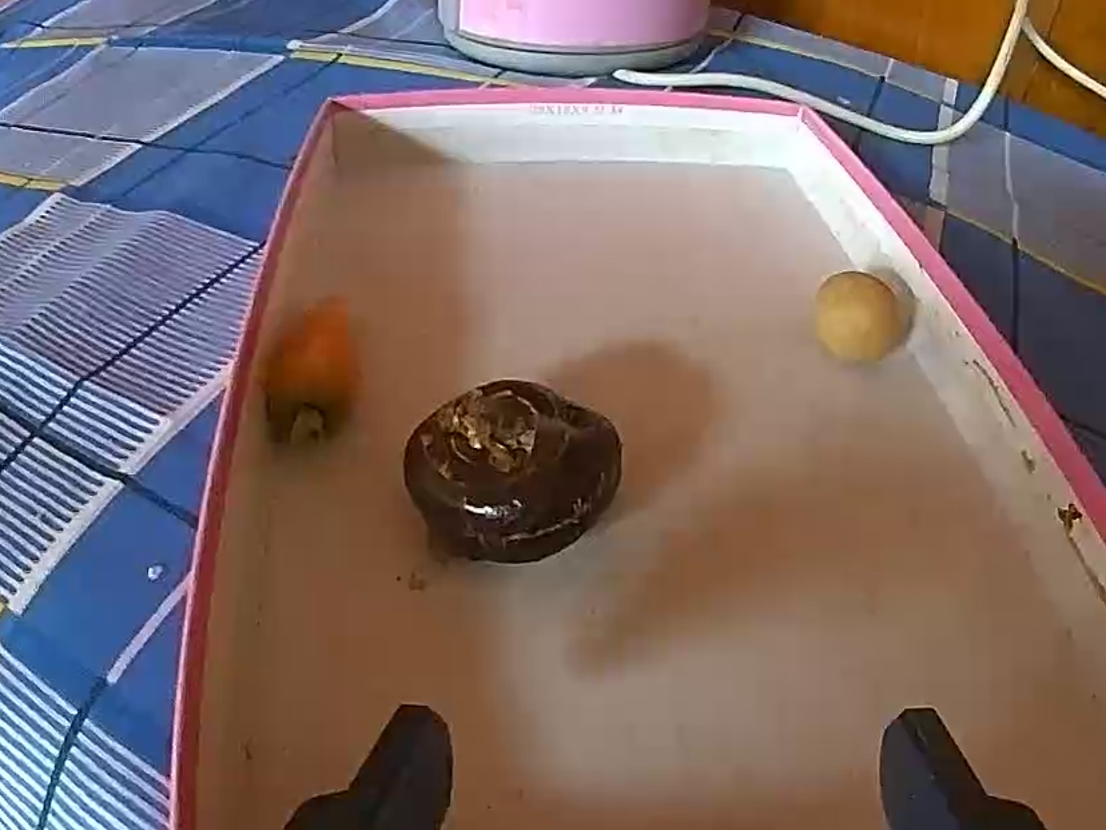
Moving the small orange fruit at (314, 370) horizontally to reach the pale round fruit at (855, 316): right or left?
right

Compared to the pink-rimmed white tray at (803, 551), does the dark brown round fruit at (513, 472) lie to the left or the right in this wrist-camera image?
left

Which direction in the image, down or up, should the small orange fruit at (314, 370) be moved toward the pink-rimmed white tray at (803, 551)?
down

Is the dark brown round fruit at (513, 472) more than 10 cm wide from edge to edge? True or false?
false

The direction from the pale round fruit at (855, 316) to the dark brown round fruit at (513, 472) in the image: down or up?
down

